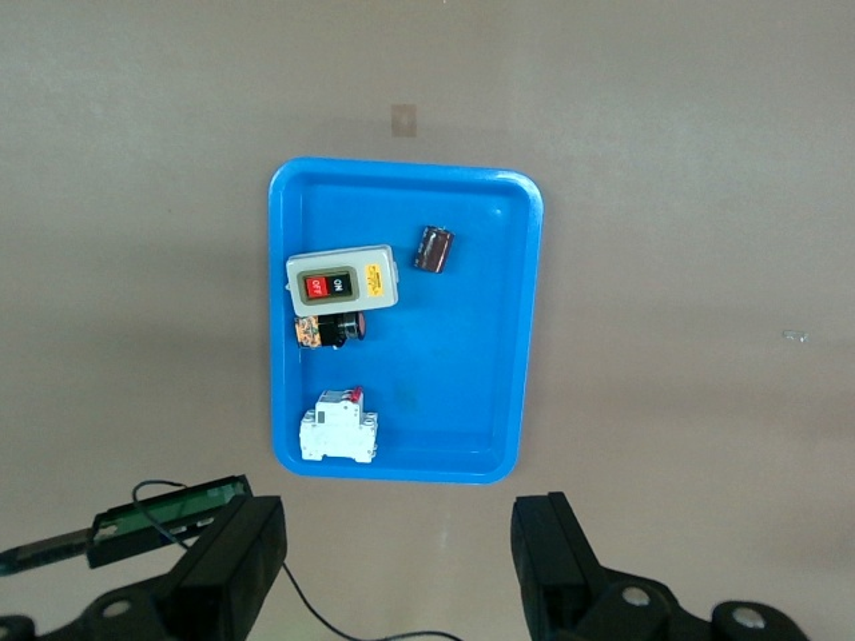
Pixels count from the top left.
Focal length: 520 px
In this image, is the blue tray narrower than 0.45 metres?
Yep.
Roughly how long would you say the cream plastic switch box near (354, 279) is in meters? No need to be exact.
I'd put the cream plastic switch box near (354, 279) at 0.10 metres.
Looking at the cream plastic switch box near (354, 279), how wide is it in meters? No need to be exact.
The cream plastic switch box near (354, 279): about 0.06 metres.
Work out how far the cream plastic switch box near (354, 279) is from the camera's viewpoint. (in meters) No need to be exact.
Somewhere near 0.49 metres.
